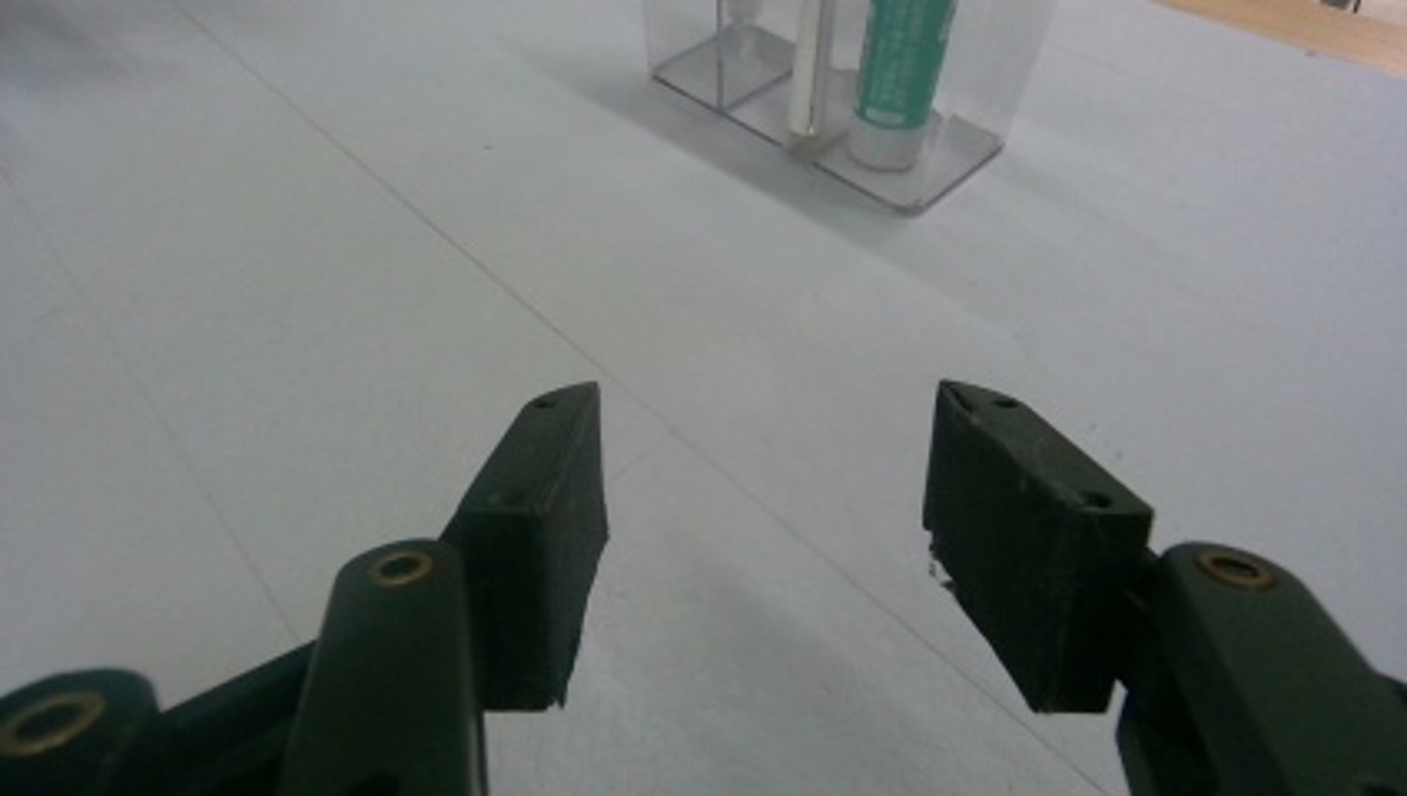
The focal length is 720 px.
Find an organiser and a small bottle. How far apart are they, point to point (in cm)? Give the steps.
Organiser: at (877, 84), depth: about 20.7 cm
Small bottle: at (897, 144), depth: about 21.6 cm
Offset in the image plane: about 1.6 cm
Depth offset = 21.6 - 20.7 = 0.9 cm
Total distance = sqrt(offset in the image plane^2 + depth offset^2) = sqrt(1.6^2 + 0.9^2) = 1.8 cm
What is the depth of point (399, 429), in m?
0.184
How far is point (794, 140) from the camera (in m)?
0.243
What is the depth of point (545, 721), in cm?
14.1
